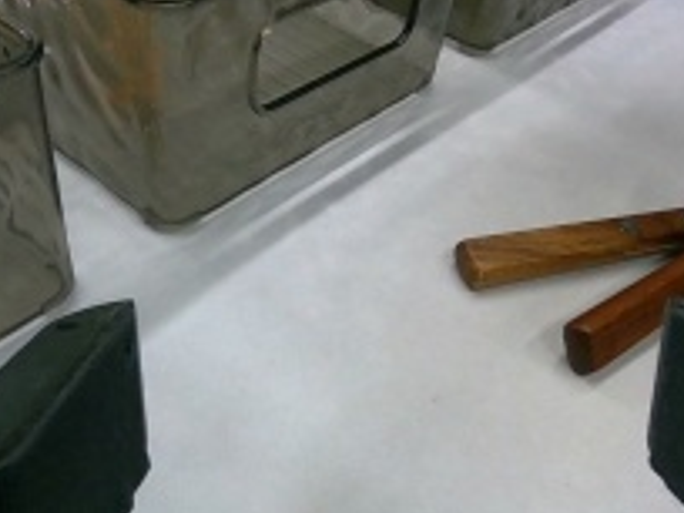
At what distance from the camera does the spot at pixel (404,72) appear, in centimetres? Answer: Approx. 29.0 cm.
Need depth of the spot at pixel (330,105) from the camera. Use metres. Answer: Approx. 0.260 m.
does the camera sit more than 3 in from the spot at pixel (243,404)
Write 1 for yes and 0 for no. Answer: 1
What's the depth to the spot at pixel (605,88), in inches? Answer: Approx. 13.3 in.
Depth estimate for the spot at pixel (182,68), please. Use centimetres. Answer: Approx. 19.4 cm.
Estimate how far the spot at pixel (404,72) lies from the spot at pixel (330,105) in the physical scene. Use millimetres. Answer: Approx. 46 mm.
